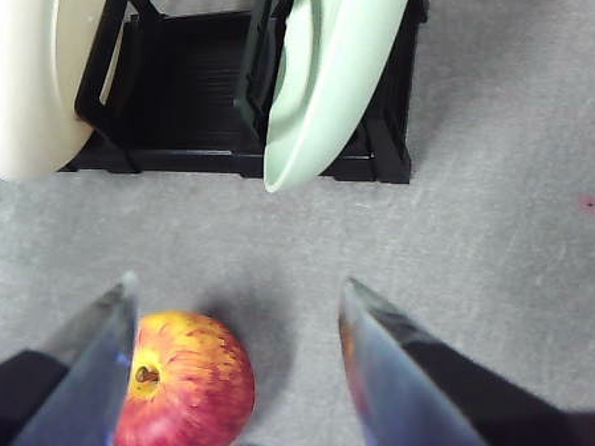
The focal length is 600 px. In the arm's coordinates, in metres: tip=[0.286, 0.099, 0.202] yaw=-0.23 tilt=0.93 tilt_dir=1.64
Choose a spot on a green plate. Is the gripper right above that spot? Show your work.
Green plate: at (349, 11)
Where the gripper would land: (376, 411)
Offset right in the picture ≈ 0.027 m (measured parallel to the ground, though from here the point appears left of the landing spot)
Offset up in the picture ≈ 0.102 m
Picture right, in the arm's axes = (cos(yaw), sin(yaw)) = (cos(-0.23), sin(-0.23)) = (0.974, -0.228)
Picture up, in the arm's axes = (-sin(yaw), cos(yaw)) = (0.228, 0.974)
Move = offset right × picture right + offset up × picture up = 0.027 × (0.974, -0.228) + 0.102 × (0.228, 0.974) = (0.050, 0.093) m
New position = tip + move = (0.286, 0.099) + (0.050, 0.093) = (0.336, 0.192) m
Length of the move = √(0.050² + 0.093²) = 0.106 m
Lined up (within 0.02 m)? 0.106 ≥ 0.02, so no
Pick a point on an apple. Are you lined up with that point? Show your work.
Apple: at (187, 389)
Where the gripper would land: (376, 411)
Offset right in the picture ≈ -0.074 m
Offset up in the picture ≈ 0.004 m
Picture right, in the arm's axes = (cos(yaw), sin(yaw)) = (cos(-0.23), sin(-0.23)) = (0.974, -0.228)
Picture up, in the arm's axes = (-sin(yaw), cos(yaw)) = (0.228, 0.974)
Move = offset right × picture right + offset up × picture up = -0.074 × (0.974, -0.228) + 0.004 × (0.228, 0.974) = (-0.071, 0.021) m
New position = tip + move = (0.286, 0.099) + (-0.071, 0.021) = (0.215, 0.120) m
Length of the move = √((-0.071)² + 0.021²) = 0.074 m
Lined up (within 0.02 m)? 0.074 ≥ 0.02, so no
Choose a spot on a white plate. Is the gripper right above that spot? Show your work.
White plate: at (37, 15)
Where the gripper would land: (376, 411)
Offset right in the picture ≈ -0.113 m
Offset up in the picture ≈ 0.153 m
Picture right, in the arm's axes = (cos(yaw), sin(yaw)) = (cos(-0.23), sin(-0.23)) = (0.974, -0.228)
Picture up, in the arm's axes = (-sin(yaw), cos(yaw)) = (0.228, 0.974)
Move = offset right × picture right + offset up × picture up = -0.113 × (0.974, -0.228) + 0.153 × (0.228, 0.974) = (-0.075, 0.175) m
New position = tip + move = (0.286, 0.099) + (-0.075, 0.175) = (0.211, 0.274) m
Length of the move = √((-0.075)² + 0.175²) = 0.190 m
Lined up (within 0.02 m)? 0.190 ≥ 0.02, so no
